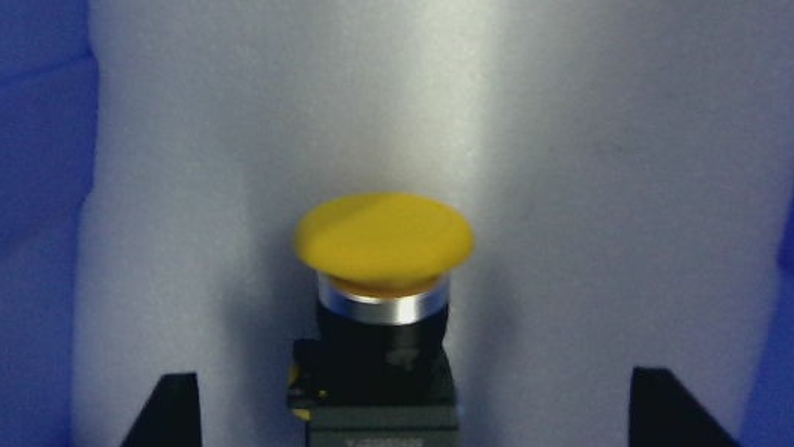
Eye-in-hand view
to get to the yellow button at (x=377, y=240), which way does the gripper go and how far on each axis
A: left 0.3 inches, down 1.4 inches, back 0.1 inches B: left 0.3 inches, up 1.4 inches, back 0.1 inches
B: left 0.3 inches, up 1.4 inches, back 0.1 inches
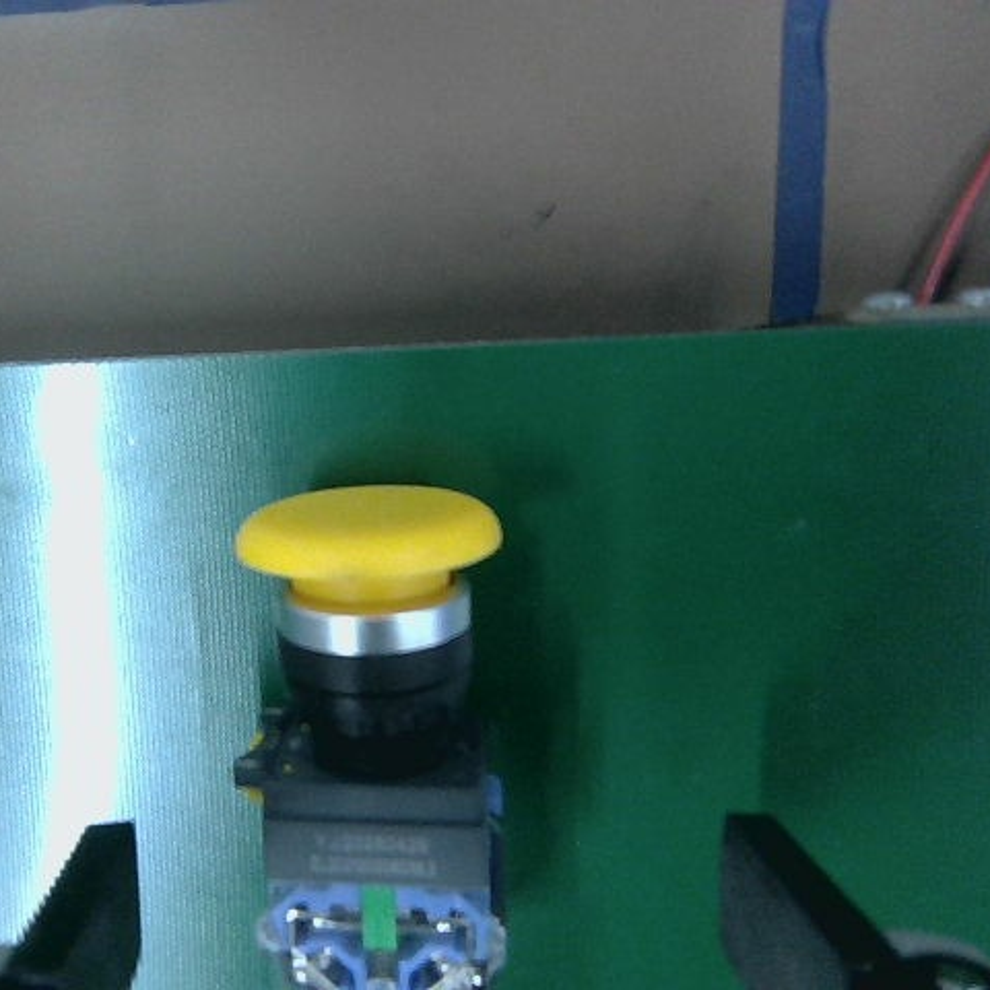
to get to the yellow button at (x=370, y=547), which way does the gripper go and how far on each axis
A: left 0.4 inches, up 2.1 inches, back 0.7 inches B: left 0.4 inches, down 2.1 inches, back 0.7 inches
A: left 0.4 inches, up 2.1 inches, back 0.7 inches
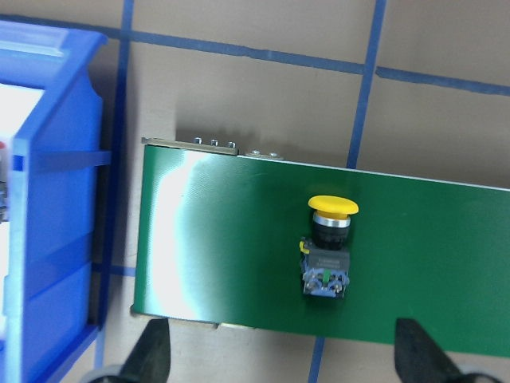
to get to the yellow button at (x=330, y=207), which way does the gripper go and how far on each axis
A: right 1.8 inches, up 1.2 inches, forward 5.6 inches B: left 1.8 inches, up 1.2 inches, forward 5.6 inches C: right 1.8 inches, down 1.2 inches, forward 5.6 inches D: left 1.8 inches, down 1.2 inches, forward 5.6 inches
A: right 1.8 inches, up 1.2 inches, forward 5.6 inches
